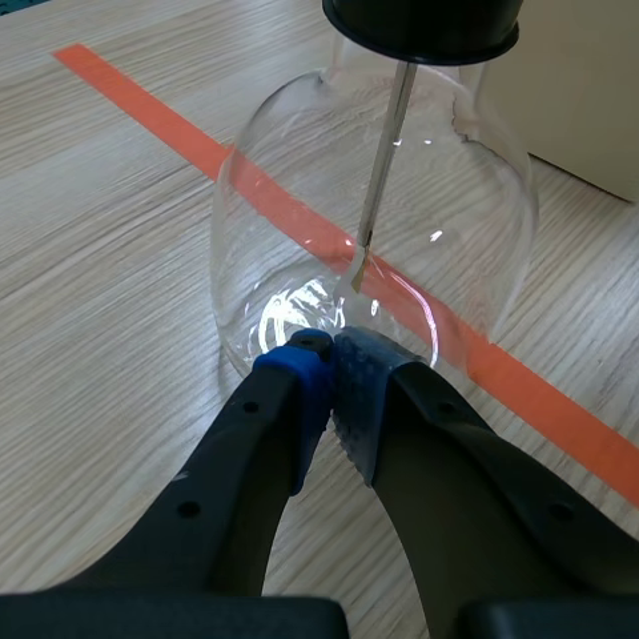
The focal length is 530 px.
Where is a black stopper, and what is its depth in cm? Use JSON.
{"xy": [425, 32], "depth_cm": 9.3}
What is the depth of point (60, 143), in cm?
25.6
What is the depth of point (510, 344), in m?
0.199
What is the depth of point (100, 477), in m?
0.164
